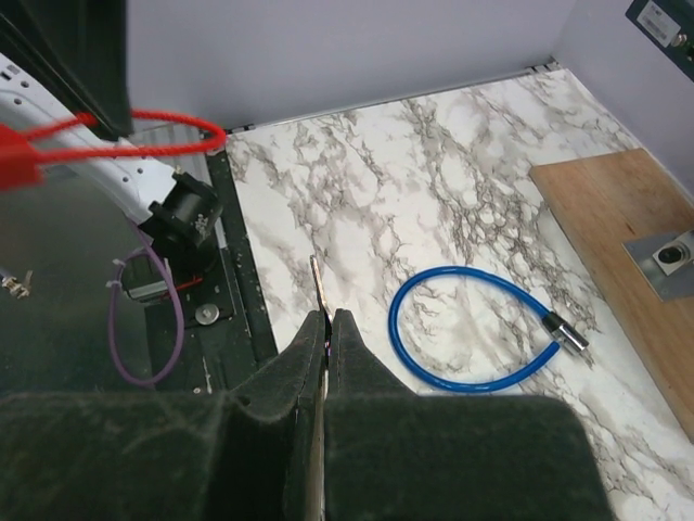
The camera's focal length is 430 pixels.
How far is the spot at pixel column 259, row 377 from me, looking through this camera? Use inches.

3.5in

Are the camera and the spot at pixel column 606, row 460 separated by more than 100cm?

No

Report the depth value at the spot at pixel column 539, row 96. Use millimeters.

816mm

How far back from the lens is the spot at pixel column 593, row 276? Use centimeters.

60.9cm

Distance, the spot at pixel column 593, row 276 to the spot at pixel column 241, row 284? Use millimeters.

503mm

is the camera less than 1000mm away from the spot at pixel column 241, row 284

Yes

